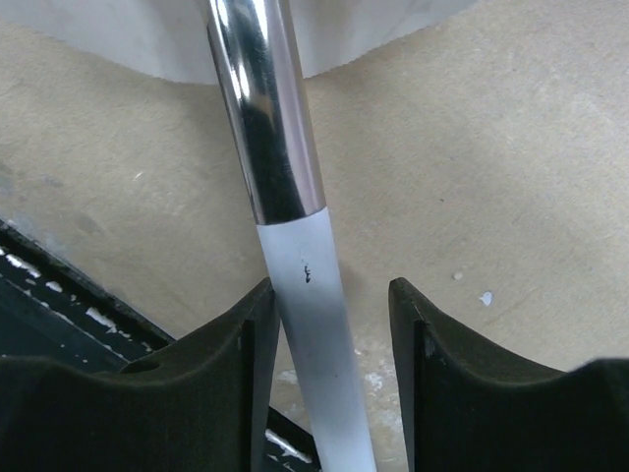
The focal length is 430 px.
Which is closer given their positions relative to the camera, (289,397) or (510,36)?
(510,36)

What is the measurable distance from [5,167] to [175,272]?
0.073 m

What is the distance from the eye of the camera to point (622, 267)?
168 mm

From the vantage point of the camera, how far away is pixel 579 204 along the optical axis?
0.535 feet

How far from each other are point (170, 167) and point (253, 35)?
0.073 metres

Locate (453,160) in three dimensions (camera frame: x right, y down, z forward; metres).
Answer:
(0.054, -0.029, 0.161)

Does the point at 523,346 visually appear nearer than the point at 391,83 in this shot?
No

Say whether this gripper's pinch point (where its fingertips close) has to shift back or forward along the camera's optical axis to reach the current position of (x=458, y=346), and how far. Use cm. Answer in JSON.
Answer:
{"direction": "back", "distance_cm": 6.5}

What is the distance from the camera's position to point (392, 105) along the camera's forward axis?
15.7 cm

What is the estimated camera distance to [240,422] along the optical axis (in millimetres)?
88

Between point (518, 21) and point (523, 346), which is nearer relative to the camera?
point (518, 21)

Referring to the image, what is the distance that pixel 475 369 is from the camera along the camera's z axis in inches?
2.73

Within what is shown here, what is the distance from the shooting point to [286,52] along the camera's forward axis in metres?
0.113

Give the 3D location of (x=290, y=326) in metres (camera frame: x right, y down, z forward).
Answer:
(-0.008, 0.029, 0.138)

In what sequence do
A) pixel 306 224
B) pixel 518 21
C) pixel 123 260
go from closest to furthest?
pixel 306 224 < pixel 518 21 < pixel 123 260

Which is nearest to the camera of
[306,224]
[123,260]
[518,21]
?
[306,224]

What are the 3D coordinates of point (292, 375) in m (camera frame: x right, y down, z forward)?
(-0.009, 0.060, 0.182)

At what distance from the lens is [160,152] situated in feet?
0.535

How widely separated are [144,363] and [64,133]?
12.1 cm

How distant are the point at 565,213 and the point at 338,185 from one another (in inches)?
3.62

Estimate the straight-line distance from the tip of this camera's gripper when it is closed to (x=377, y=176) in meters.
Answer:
0.046

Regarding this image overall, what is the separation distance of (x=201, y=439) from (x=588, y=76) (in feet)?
0.572

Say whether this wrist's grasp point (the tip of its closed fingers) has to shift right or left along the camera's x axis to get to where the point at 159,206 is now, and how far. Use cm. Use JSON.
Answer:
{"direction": "left", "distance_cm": 6.7}

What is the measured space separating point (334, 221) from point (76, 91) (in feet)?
0.347

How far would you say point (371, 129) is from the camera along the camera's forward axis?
0.159 metres

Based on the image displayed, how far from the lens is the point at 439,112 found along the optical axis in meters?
0.157

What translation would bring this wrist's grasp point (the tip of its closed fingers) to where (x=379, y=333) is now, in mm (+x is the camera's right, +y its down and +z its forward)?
(20, 23, 28)
